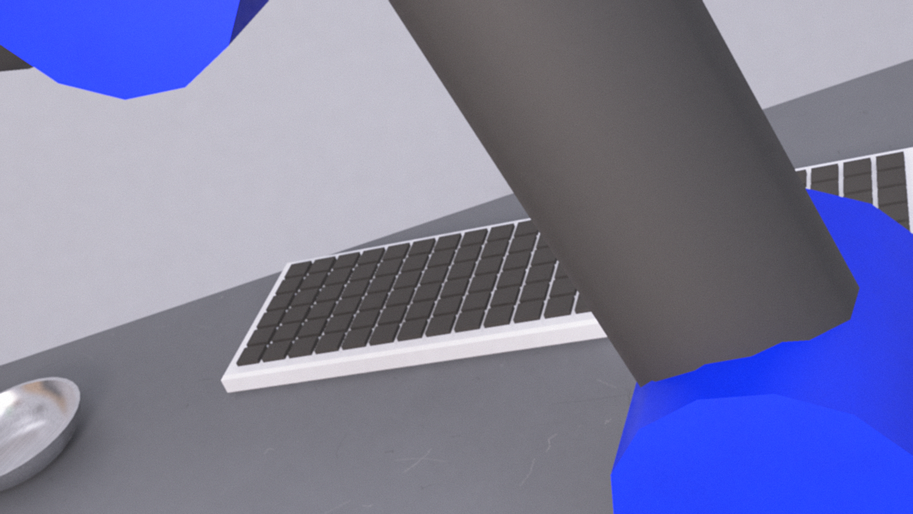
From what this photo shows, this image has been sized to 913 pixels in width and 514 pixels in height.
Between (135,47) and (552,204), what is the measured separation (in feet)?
0.37

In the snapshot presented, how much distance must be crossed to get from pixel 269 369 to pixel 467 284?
135 millimetres

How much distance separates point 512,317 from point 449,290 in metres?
0.06

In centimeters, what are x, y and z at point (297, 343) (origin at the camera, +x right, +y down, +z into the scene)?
(-10.0, 5.4, 86.2)

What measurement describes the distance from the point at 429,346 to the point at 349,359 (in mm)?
54

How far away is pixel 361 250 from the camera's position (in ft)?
3.10

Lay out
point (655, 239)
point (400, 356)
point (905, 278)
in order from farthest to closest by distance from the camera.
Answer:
point (400, 356), point (905, 278), point (655, 239)

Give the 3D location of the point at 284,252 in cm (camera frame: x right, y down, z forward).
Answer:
(-34.9, -0.9, 276.7)

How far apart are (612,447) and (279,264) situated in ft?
6.83

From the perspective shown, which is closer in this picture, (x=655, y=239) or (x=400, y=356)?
(x=655, y=239)

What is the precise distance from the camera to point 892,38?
8.610ft

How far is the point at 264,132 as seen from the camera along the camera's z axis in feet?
11.02

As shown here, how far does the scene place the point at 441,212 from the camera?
2675mm

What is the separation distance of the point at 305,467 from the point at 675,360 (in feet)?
1.51

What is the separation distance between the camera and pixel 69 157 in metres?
3.70

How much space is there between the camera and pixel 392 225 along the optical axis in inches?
106.25

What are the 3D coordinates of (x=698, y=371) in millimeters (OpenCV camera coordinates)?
(61, 29, 345)

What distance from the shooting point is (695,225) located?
32.7 centimetres

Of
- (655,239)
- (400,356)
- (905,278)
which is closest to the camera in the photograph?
(655,239)

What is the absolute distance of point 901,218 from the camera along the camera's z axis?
2.449 feet

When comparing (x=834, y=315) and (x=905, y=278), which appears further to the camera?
(x=905, y=278)

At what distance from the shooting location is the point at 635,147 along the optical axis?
317 millimetres
